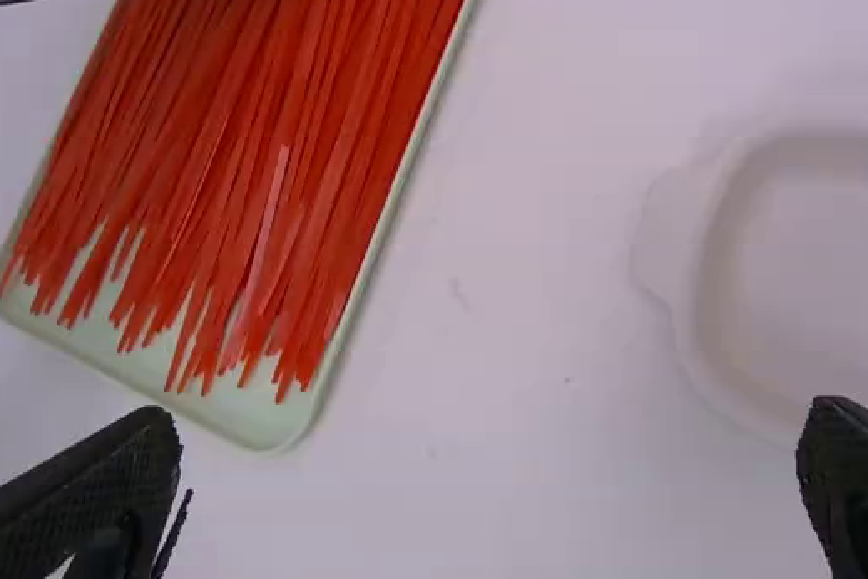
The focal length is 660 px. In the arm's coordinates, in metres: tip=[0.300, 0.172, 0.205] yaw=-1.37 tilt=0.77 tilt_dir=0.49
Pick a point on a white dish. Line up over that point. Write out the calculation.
White dish: at (860, 268)
Where the gripper would land: (631, 401)
Gap right in the picture ≈ 0.109 m
Gap up in the picture ≈ 0.058 m
Picture right, in the arm's axes = (cos(yaw), sin(yaw)) = (cos(-1.37), sin(-1.37)) = (0.199, -0.980)
Picture up, in the arm's axes = (-sin(yaw), cos(yaw)) = (0.980, 0.199)
Move = gap right × picture right + gap up × picture up = 0.109 × (0.199, -0.980) + 0.058 × (0.980, 0.199) = (0.079, -0.095) m
Goal = tip + move = (0.300, 0.172) + (0.079, -0.095) = (0.379, 0.077) m
Length of the move = √(0.079² + (-0.095)²) = 0.124 m
Lined up before moving (within 0.02 m)? 0.124 ≥ 0.02, so no
